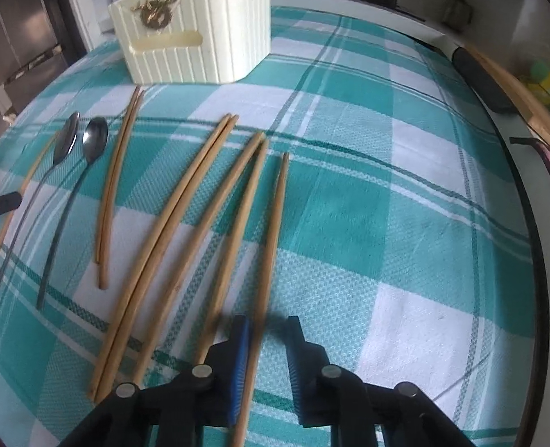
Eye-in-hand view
The camera's distance to the spot at [148, 130] comes out to 20.1 centimetres.
The spot at [81, 222] sits 15.1 centimetres from the camera.
From where the picture was taken, the spot at [447, 182] is about 17.8 centimetres away.
The spot at [81, 222] and the spot at [148, 130] sit about 10.2 centimetres from each other.
Relative to the camera, the spot at [325, 293] sits at a depth of 13.0 centimetres.
Measured in 3D, the distance from the spot at [312, 402] to the spot at [325, 293] is 7.4 centimetres.
